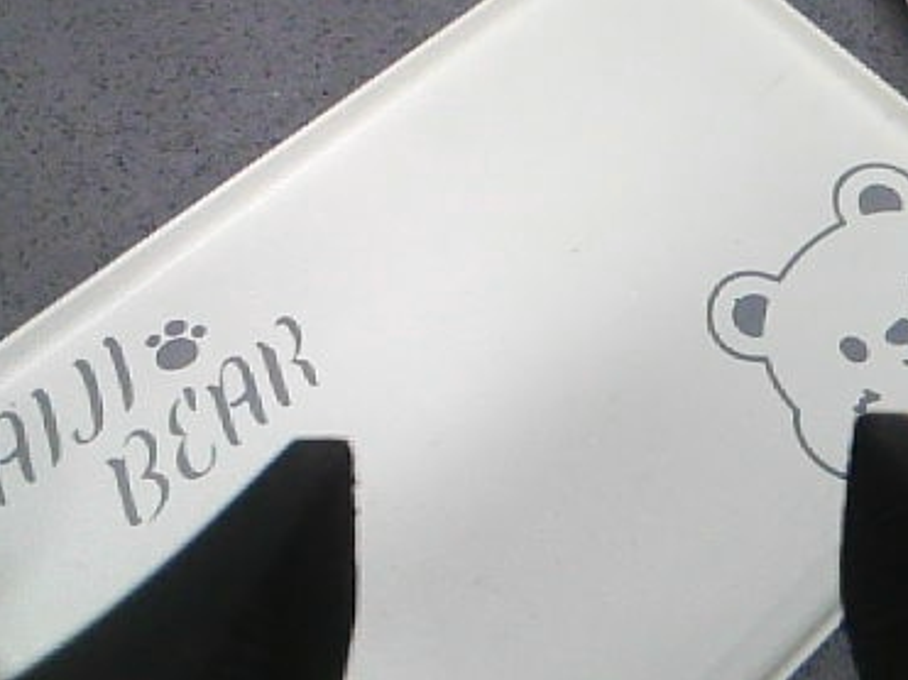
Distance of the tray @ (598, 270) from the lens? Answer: 44.4 cm
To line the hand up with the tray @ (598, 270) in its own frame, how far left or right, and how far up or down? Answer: right 0.9 cm, then down 11.4 cm
